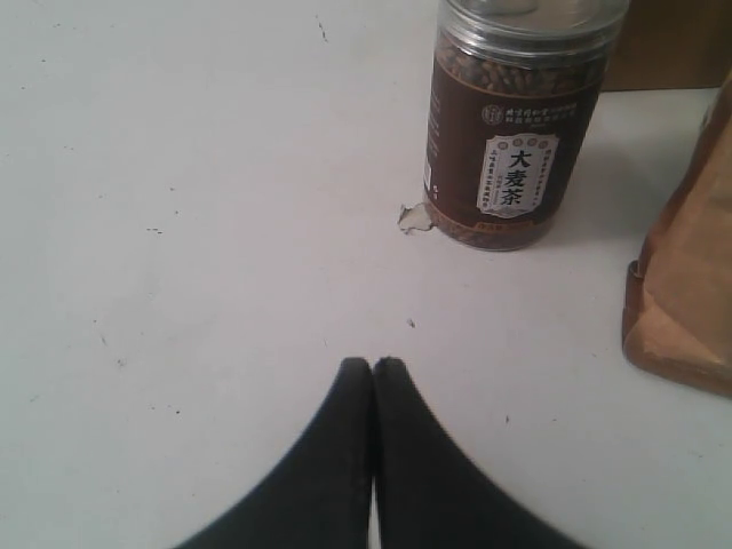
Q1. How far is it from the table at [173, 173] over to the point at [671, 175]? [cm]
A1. 29.7

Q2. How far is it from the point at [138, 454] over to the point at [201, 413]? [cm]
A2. 2.7

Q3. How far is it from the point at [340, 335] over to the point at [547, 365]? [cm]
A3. 9.3

